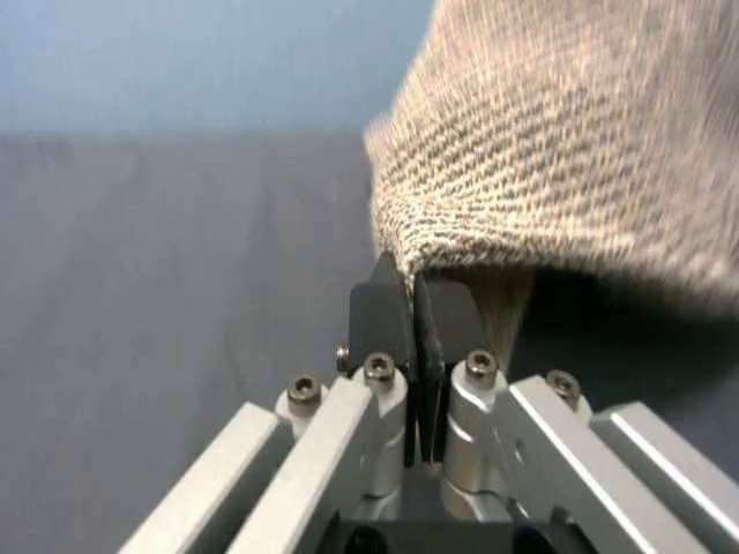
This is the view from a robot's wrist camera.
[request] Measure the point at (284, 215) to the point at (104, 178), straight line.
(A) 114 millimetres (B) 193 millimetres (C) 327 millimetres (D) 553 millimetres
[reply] (B) 193 millimetres
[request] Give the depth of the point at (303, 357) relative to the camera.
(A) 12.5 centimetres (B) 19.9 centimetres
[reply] (B) 19.9 centimetres
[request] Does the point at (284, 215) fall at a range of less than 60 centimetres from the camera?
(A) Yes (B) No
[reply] (A) Yes
